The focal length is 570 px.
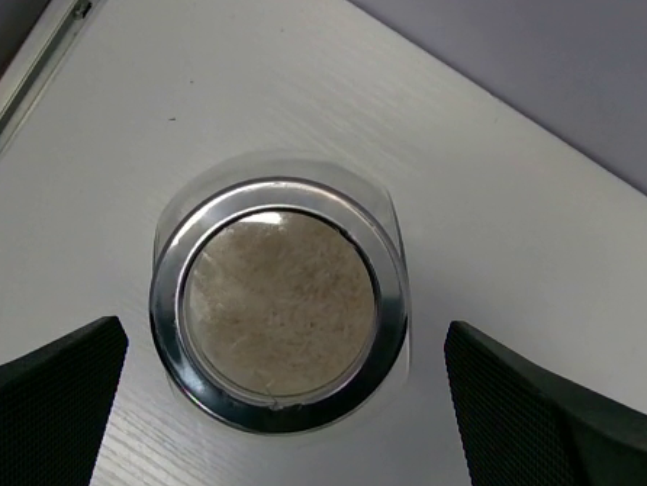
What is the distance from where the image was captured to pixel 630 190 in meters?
0.25

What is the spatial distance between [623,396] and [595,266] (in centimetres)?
5.8

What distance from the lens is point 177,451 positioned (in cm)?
24.2

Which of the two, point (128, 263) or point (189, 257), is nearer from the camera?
point (189, 257)

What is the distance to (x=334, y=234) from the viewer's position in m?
0.15

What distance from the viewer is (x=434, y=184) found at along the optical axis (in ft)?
0.82

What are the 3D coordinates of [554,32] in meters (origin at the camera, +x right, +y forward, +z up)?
(0.080, 0.200, 0.073)

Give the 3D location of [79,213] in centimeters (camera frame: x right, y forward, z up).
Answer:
(-10.7, 24.5, 1.3)

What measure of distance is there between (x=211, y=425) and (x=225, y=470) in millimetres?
21

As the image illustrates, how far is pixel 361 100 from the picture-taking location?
0.822 feet

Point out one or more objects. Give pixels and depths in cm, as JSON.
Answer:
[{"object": "pale-filled jar", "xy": [276, 305], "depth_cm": 15.1}]

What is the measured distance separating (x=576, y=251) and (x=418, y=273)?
7.0 cm

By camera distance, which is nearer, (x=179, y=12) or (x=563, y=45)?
(x=563, y=45)

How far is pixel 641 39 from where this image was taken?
180 millimetres

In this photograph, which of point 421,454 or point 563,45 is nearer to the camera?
point 563,45

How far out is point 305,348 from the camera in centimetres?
15.1

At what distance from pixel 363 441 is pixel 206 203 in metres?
0.14

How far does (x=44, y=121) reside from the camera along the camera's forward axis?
0.25 meters
